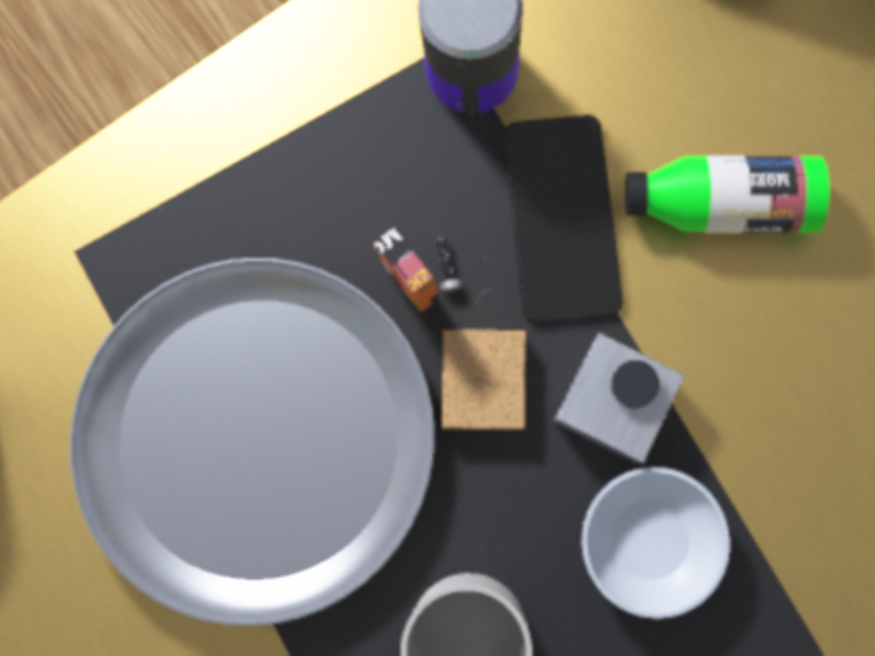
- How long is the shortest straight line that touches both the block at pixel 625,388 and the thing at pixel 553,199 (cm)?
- 1.5 centimetres.
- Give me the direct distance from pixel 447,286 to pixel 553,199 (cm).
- 9.6 centimetres.
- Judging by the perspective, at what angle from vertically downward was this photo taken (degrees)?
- 7 degrees.
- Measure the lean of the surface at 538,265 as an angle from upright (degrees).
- 90 degrees.
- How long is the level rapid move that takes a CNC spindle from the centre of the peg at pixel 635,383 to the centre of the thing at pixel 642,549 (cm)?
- 10.2 centimetres.
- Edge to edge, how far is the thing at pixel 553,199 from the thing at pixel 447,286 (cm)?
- 4.0 centimetres.
